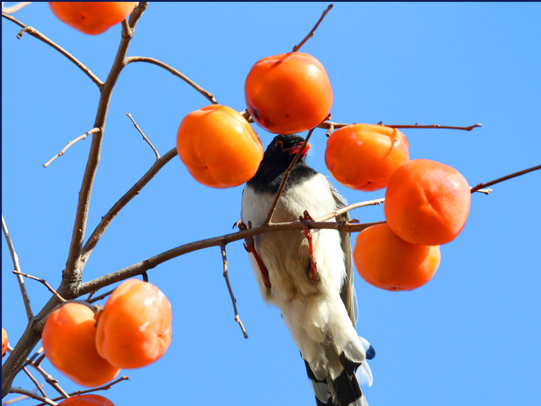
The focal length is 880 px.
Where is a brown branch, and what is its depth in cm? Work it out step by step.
Location: (210, 244)
Edge pixels: (80, 284), (380, 223)
Apparent size = sqrt((380 - 80)**2 + (284 - 223)**2) = 306 px
Actual size ~ 26.7 cm
Depth = focal length * actual size / apparent size = 880 * 26.7 / 306 = 76.8 cm
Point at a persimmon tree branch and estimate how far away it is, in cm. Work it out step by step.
Location: (123, 203)
Edge pixels: (81, 261), (174, 147)
Apparent size = sqrt((174 - 81)**2 + (261 - 147)**2) = 147 px
Actual size ~ 13.9 cm
Depth = focal length * actual size / apparent size = 880 * 13.9 / 147 = 83.2 cm
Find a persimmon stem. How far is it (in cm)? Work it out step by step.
Location: (230, 290)
Edge pixels: (220, 245), (244, 337)
Apparent size = sqrt((244 - 220)**2 + (337 - 245)**2) = 95 px
Actual size ~ 8.4 cm
Depth = focal length * actual size / apparent size = 880 * 8.4 / 95 = 77.8 cm
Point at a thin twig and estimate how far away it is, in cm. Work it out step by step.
Location: (342, 124)
Edge pixels: (318, 124), (480, 127)
Apparent size = sqrt((480 - 318)**2 + (127 - 124)**2) = 162 px
Actual size ~ 15.4 cm
Depth = focal length * actual size / apparent size = 880 * 15.4 / 162 = 83.7 cm
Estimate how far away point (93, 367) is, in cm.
70.9
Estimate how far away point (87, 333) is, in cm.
70.1
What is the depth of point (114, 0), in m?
0.710
